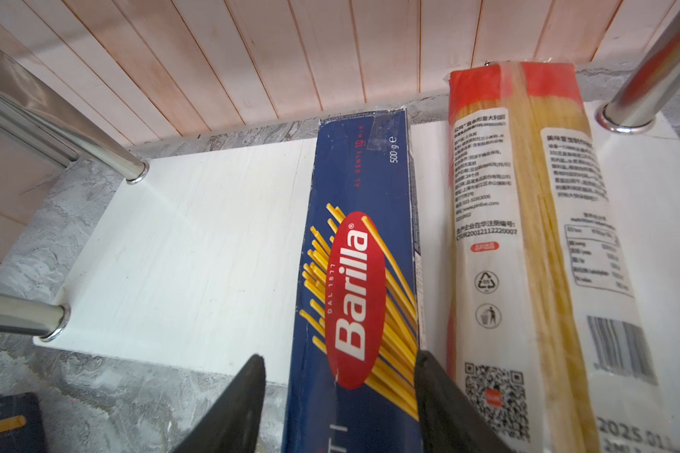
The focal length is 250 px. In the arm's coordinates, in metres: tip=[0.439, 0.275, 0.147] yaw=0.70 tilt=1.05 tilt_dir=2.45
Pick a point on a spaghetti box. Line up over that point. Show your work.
Spaghetti box: at (359, 177)
Going straight down, the gripper lands at: (350, 371)
Error right in the image ≈ 0.010 m
Error up in the image ≈ 0.104 m
Image right, in the arm's axes = (cos(yaw), sin(yaw)) = (cos(0.70), sin(0.70)) = (0.765, 0.644)
Image up, in the arm's axes = (-sin(yaw), cos(yaw)) = (-0.644, 0.765)
Move = error right × image right + error up × image up = 0.010 × (0.765, 0.644) + 0.104 × (-0.644, 0.765) = (-0.059, 0.086) m
New position = tip + move = (0.439, 0.275) + (-0.059, 0.086) = (0.380, 0.361) m
Length of the move = √((-0.059)² + 0.086²) = 0.104 m
Lined up already (within 0.02 m)? 0.104 ≥ 0.02, so no
